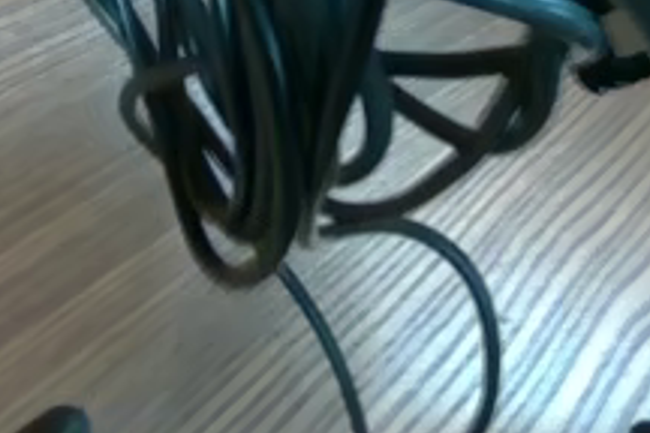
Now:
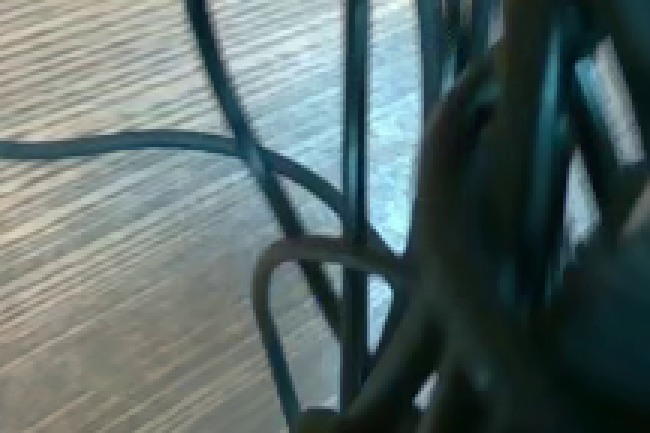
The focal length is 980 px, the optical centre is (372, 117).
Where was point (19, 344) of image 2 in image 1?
out of view
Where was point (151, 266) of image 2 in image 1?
out of view
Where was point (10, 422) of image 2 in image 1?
out of view
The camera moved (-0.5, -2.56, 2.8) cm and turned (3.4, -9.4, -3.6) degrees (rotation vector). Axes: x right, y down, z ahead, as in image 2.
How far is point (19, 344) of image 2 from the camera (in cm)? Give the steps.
In image 1: out of view, so can't triangulate
Depth by eye ≈ 21.9 cm
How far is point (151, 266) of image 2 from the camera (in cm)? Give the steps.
In image 1: out of view, so can't triangulate
Depth by eye ≈ 24.1 cm
